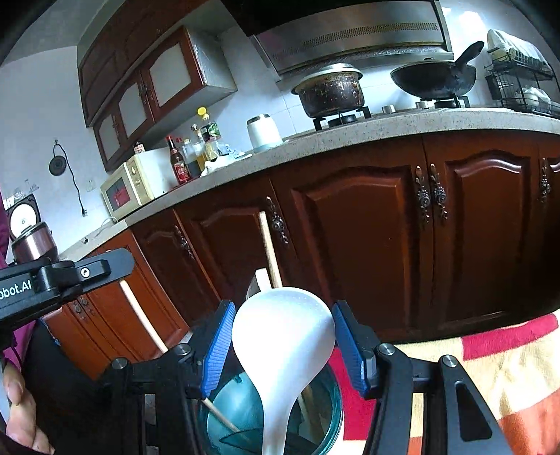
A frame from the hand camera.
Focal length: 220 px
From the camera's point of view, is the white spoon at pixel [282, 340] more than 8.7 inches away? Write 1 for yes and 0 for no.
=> 0
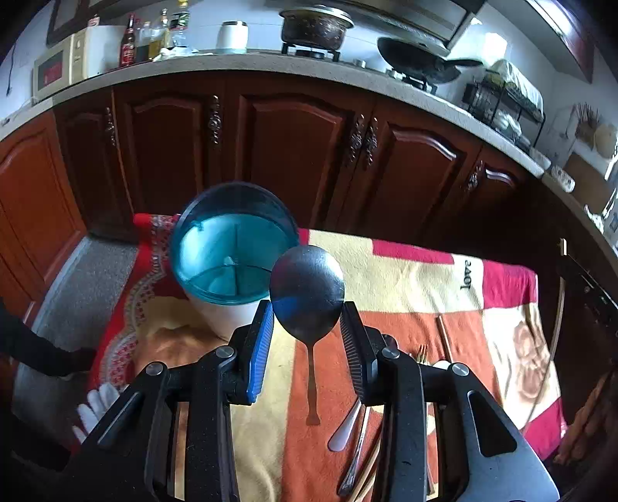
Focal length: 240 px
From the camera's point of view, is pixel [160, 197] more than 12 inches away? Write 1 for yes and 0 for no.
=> 1
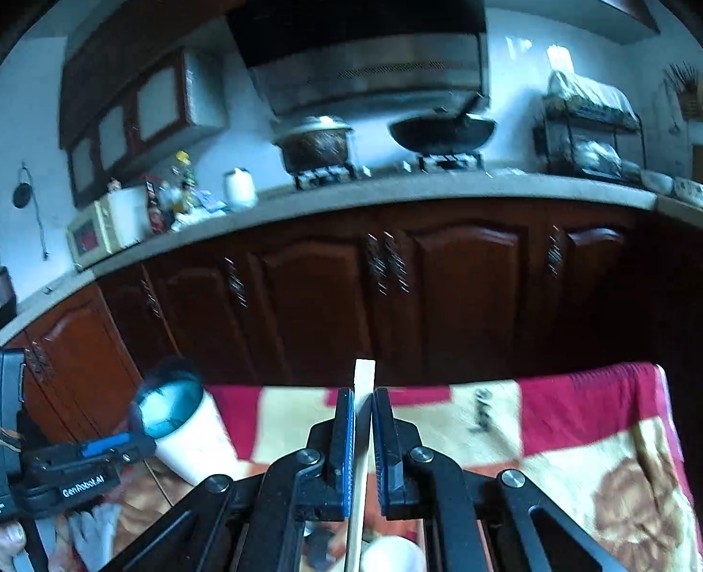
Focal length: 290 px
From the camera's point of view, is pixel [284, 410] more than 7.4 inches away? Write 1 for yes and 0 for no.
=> 1
